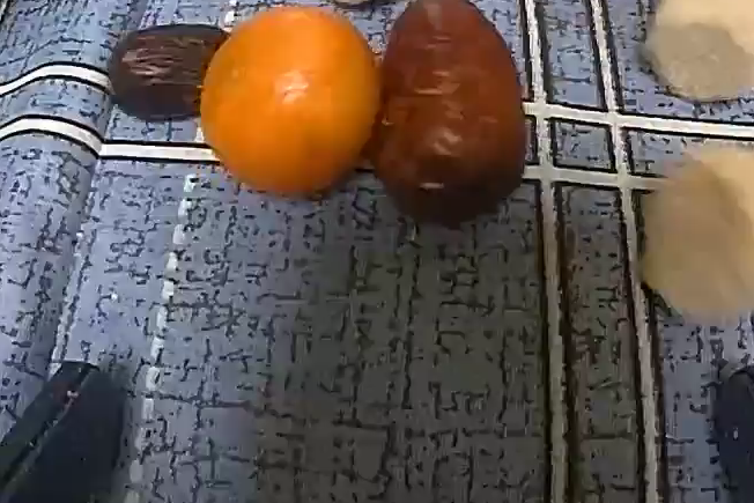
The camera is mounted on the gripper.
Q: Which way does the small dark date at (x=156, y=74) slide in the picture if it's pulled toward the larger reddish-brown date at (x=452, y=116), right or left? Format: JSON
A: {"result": "right"}
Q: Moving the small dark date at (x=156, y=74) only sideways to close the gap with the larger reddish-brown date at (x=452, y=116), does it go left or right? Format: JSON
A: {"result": "right"}
